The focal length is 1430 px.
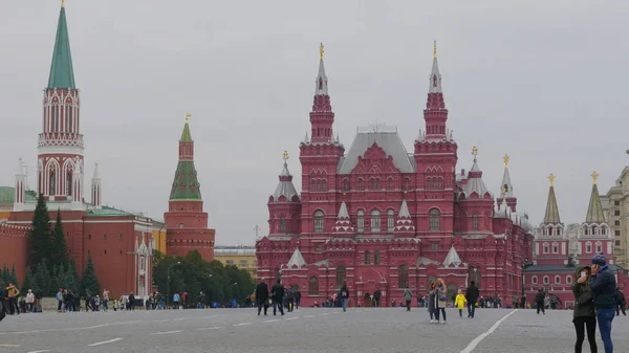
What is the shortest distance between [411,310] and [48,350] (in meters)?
47.8

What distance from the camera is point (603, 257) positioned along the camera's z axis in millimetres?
24047

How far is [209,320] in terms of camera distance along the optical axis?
46.7 m

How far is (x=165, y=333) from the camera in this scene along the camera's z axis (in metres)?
33.7

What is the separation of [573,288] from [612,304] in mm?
685

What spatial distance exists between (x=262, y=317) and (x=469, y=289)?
8.55 metres

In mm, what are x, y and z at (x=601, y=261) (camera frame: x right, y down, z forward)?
(4817, 1426, 23969)

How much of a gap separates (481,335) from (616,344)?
3.96 metres

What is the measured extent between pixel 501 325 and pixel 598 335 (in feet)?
29.2

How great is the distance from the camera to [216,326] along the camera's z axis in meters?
39.5

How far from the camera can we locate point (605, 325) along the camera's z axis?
23.9 m

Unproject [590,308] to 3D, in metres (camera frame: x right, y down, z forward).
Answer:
(4.64, 2.22, 23.97)

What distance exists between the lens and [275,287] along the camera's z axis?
54.2 metres

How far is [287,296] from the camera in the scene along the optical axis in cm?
6538

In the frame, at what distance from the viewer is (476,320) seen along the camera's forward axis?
165ft

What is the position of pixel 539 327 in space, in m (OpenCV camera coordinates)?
(6.63, 4.45, 42.09)

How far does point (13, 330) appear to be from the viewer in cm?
3634

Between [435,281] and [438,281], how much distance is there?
0.13m
